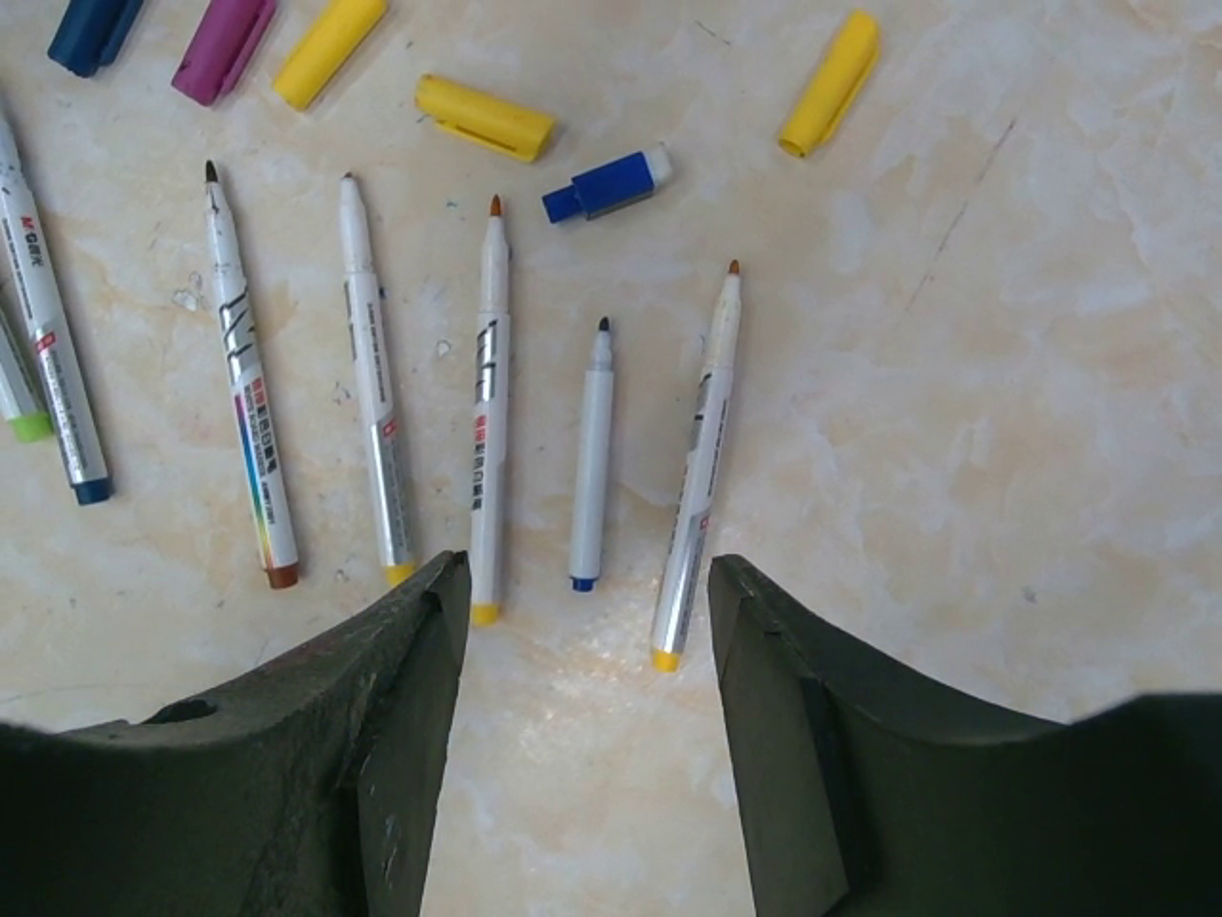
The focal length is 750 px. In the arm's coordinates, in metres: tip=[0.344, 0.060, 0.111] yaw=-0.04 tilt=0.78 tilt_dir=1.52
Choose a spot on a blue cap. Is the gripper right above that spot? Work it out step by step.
Blue cap: at (83, 33)
Where the gripper would land: (592, 502)
Error right in the picture ≈ -0.153 m
Error up in the picture ≈ 0.139 m
Picture right, in the arm's axes = (cos(yaw), sin(yaw)) = (cos(-0.04), sin(-0.04)) = (0.999, -0.040)
Picture up, in the arm's axes = (-sin(yaw), cos(yaw)) = (0.040, 0.999)
Move = error right * picture right + error up * picture up = -0.153 * (0.999, -0.040) + 0.139 * (0.040, 0.999) = (-0.147, 0.145) m
Target = tip + move = (0.344, 0.060) + (-0.147, 0.145) = (0.197, 0.205) m
Distance to move = sqrt((-0.147)^2 + 0.145^2) = 0.206 m
Lined up (within 0.02 m)? 0.206 >= 0.02, so no
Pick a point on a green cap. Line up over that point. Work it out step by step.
Green cap: at (31, 428)
Where the gripper would land: (592, 502)
Error right in the picture ≈ -0.180 m
Error up in the picture ≈ 0.022 m
Picture right, in the arm's axes = (cos(yaw), sin(yaw)) = (cos(-0.04), sin(-0.04)) = (0.999, -0.040)
Picture up, in the arm's axes = (-sin(yaw), cos(yaw)) = (0.040, 0.999)
Move = error right * picture right + error up * picture up = -0.180 * (0.999, -0.040) + 0.022 * (0.040, 0.999) = (-0.179, 0.029) m
Target = tip + move = (0.344, 0.060) + (-0.179, 0.029) = (0.165, 0.089) m
Distance to move = sqrt((-0.179)^2 + 0.029^2) = 0.181 m
Lined up before moving (within 0.02 m)? 0.181 >= 0.02, so no
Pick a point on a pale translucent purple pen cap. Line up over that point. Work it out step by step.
Pale translucent purple pen cap: at (231, 29)
Where the gripper would land: (592, 502)
Error right in the picture ≈ -0.109 m
Error up in the picture ≈ 0.142 m
Picture right, in the arm's axes = (cos(yaw), sin(yaw)) = (cos(-0.04), sin(-0.04)) = (0.999, -0.040)
Picture up, in the arm's axes = (-sin(yaw), cos(yaw)) = (0.040, 0.999)
Move = error right * picture right + error up * picture up = -0.109 * (0.999, -0.040) + 0.142 * (0.040, 0.999) = (-0.103, 0.146) m
Target = tip + move = (0.344, 0.060) + (-0.103, 0.146) = (0.241, 0.206) m
Distance to move = sqrt((-0.103)^2 + 0.146^2) = 0.179 m
Lined up before moving (within 0.02 m)? 0.179 >= 0.02, so no
